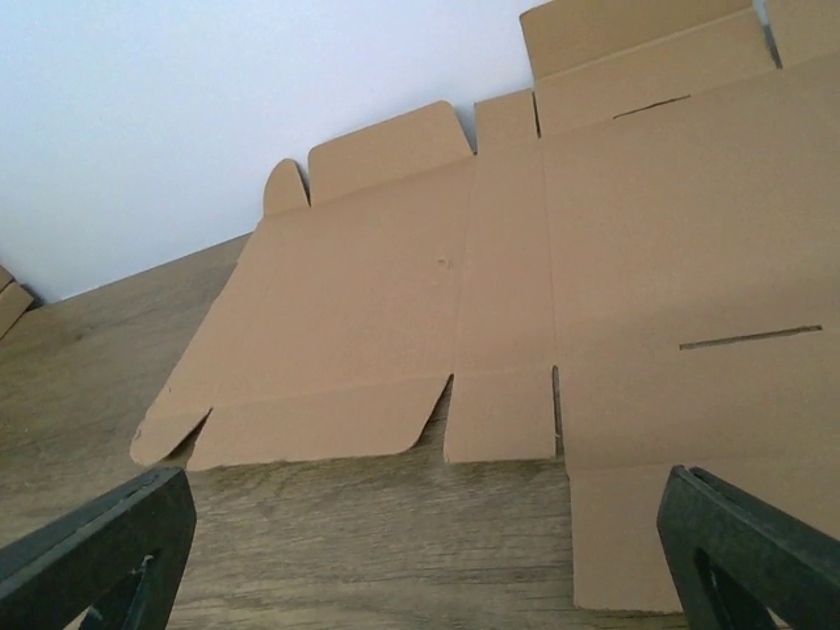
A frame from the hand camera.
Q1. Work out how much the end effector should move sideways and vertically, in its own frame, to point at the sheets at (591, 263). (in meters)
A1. Go 0.104 m right and 0.035 m down.

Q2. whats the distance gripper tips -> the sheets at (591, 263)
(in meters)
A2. About 0.258 m from the sheets at (591, 263).

